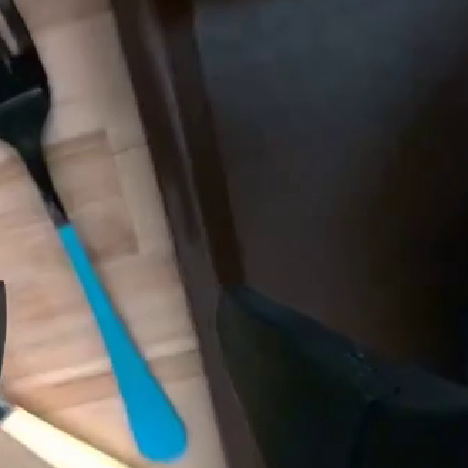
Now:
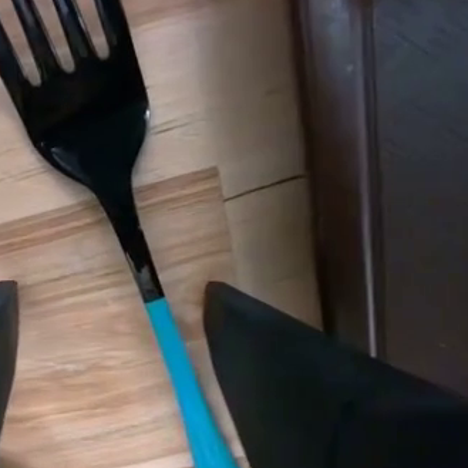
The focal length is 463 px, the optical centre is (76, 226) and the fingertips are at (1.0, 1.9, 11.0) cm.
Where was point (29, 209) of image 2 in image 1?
out of view
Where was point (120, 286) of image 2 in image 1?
[43, 221]
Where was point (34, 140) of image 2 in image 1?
out of view
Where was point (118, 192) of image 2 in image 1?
[32, 152]
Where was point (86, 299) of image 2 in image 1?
[20, 232]
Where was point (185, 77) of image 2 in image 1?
[75, 67]
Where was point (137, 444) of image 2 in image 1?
[67, 349]
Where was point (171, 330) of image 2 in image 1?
[82, 256]
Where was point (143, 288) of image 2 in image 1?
[56, 222]
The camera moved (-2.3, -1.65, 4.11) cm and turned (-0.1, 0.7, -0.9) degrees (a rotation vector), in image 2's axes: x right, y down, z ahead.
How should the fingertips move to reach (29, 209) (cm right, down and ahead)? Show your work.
Match in image 1: out of view, so can't triangulate
Estimated depth ~ 10.3 cm
Right of the camera = (x - centre x) * depth / focal length = (29 - 76) * 10.3 / 463 = -1.0 cm
Down from the camera = (y - centre y) * depth / focal length = (209 - 226) * 10.3 / 463 = -0.4 cm
Offset = (right, down, depth) - fingertips = (-1.0, -0.4, 10.3) - (1.0, 1.9, 11.0) = (-2.0, -2.3, -0.7) cm
Is that point where the fingertips would close? no
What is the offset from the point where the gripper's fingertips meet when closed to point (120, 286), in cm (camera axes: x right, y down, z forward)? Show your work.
Match in image 1: (43, 221)
Lens distortion: small
With the camera's turn undone = (43, 221) rotated by (0.1, -0.7, 0.9) degrees = (37, 220)
Disparity in x = 37 - 120 = -83 px
Pixels from centre = 37 - 76 = -39 px
Depth = (focal length * move right - pixels from centre * move ahead) / disparity = (463 * (-2.3) - (-39) * 4.11) / (-83) = (-1064.9 - (-160.29)) / (-83) = -904.61 / (-83) = 10.9 cm
Right of the camera = (x - centre x) * depth / focal length = (120 - 76) * 10.9 / 463 = 1.0 cm
Down from the camera = (y - centre y) * depth / focal length = (286 - 226) * 10.9 / 463 = 1.4 cm
Offset = (right, down, depth) - fingertips = (1.0, 1.4, 10.9) - (1.0, 1.9, 11.0) = (0.0, -0.5, -0.1) cm
Is that point where the fingertips would close? yes
